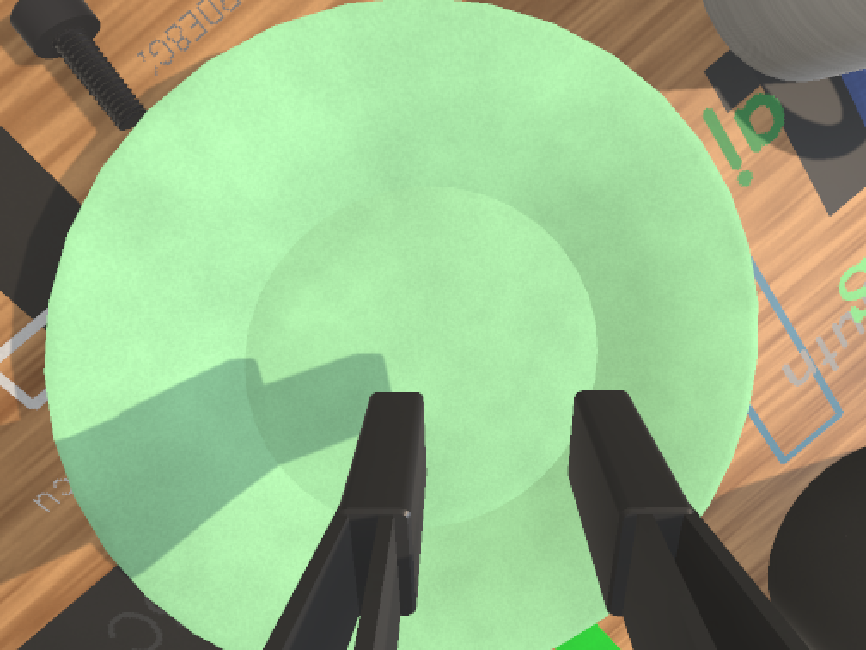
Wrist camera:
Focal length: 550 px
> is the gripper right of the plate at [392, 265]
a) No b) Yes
b)
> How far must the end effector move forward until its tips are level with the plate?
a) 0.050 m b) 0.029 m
a)
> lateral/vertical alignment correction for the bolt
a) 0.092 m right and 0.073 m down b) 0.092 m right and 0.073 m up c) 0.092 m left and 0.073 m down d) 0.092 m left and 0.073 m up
d)
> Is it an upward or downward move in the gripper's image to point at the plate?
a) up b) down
a)
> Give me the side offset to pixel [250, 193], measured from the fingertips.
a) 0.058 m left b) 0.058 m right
a)
